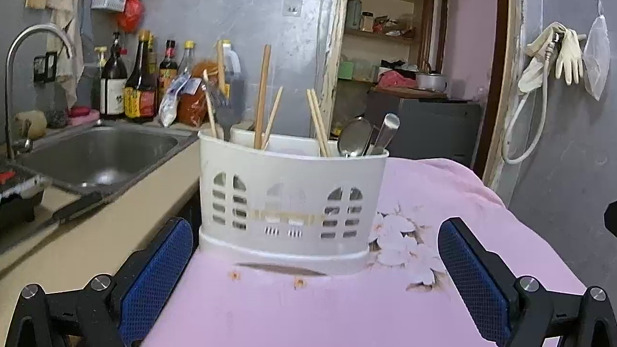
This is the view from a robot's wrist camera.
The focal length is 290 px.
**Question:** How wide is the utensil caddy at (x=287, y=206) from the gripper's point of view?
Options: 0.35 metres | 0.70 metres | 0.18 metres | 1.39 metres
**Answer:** 0.18 metres

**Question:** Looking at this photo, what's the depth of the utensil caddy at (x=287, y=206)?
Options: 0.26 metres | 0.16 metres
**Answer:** 0.26 metres

